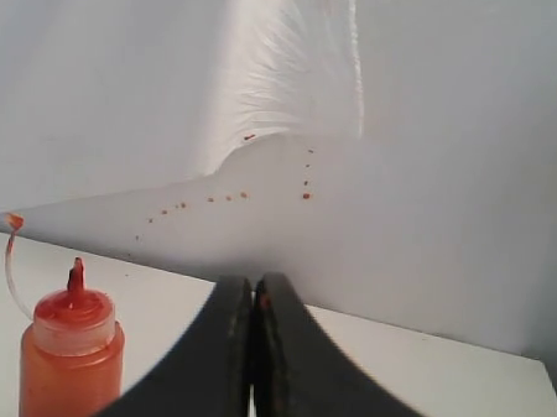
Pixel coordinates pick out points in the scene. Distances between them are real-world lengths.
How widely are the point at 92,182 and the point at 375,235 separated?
0.38 m

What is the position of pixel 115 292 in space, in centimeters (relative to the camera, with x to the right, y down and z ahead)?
(-20.9, 10.8, 78.2)

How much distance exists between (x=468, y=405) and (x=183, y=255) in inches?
15.70

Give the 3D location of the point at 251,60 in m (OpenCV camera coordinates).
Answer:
(-0.031, -0.173, 0.704)

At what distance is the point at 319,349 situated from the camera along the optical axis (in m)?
0.09

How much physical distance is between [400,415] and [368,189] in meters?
0.71

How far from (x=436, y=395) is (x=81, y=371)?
1.466 feet

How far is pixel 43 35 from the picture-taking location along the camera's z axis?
73.3 centimetres

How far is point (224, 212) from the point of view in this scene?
32.00 inches

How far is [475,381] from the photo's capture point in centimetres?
75.6

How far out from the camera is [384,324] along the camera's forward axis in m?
0.83

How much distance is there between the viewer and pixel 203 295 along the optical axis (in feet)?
2.68

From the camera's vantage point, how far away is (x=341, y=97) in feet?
2.38

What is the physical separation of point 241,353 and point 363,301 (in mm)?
760

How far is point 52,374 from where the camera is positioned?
409 mm

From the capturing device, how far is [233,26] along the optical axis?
681 millimetres

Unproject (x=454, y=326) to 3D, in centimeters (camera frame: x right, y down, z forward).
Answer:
(23.0, 15.3, 82.8)

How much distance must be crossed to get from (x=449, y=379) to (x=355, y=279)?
163 millimetres
